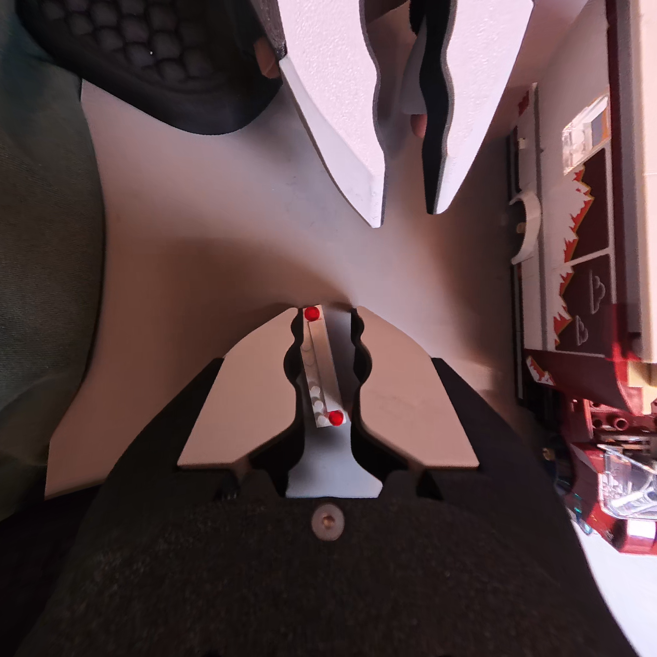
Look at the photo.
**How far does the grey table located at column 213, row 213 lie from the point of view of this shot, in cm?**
16.1 centimetres.

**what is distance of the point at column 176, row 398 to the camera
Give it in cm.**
It's roughly 7.9 centimetres from the lens.

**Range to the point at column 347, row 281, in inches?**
5.9 inches from the camera.

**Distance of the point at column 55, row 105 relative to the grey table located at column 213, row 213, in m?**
0.117 metres

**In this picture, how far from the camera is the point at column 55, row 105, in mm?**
The depth is 165 millimetres.

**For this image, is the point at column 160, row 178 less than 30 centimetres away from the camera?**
Yes

